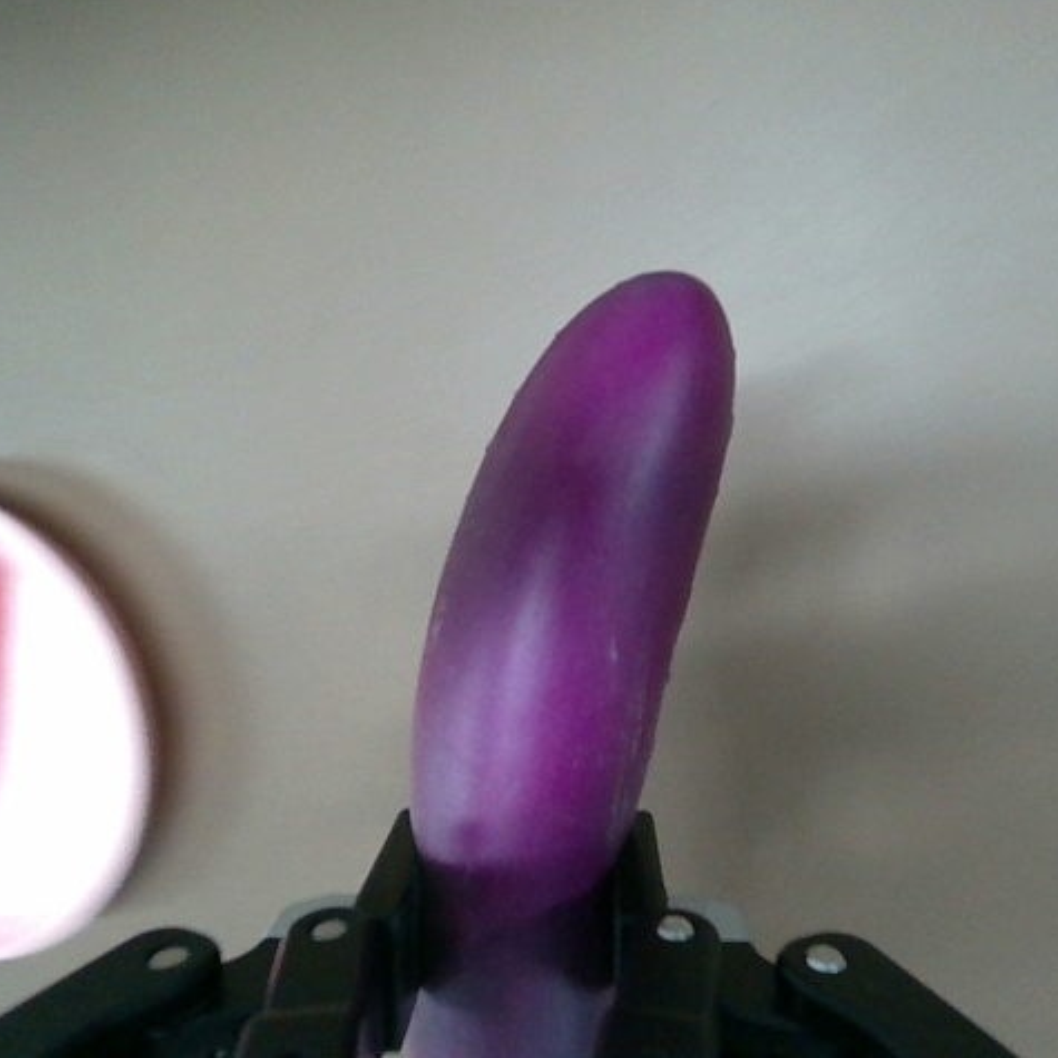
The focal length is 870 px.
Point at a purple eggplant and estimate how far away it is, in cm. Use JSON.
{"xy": [562, 595], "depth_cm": 11.7}
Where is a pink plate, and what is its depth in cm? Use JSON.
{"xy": [38, 856], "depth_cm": 36.2}
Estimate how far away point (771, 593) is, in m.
0.289
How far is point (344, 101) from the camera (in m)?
0.290
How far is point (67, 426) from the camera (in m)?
0.333
